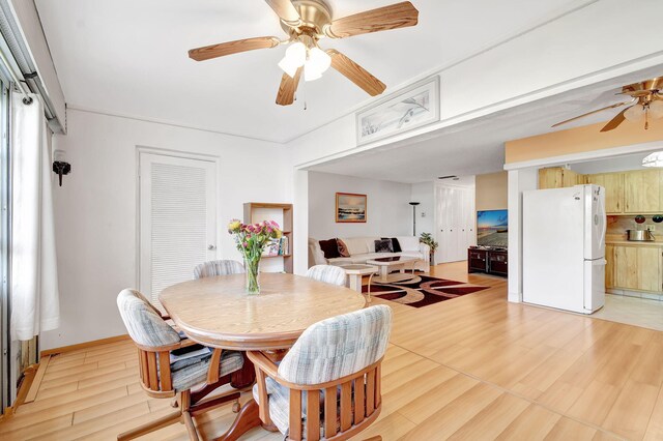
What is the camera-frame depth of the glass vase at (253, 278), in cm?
193.4
